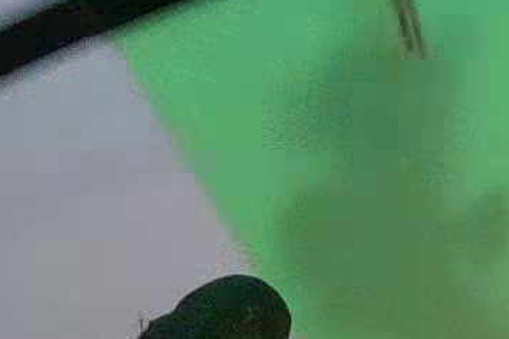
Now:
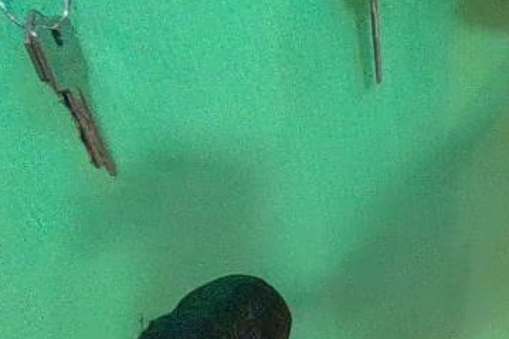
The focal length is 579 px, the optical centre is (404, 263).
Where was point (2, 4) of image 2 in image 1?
out of view
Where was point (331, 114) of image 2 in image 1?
out of view
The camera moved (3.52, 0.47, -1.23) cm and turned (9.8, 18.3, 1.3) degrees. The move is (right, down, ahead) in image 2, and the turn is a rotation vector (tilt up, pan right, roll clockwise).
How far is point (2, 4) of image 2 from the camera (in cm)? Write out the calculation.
Same point in image 1: out of view, so can't triangulate
Estimated depth ≈ 17.4 cm
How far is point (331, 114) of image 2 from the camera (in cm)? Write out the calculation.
Same point in image 1: out of view, so can't triangulate
Estimated depth ≈ 23.0 cm
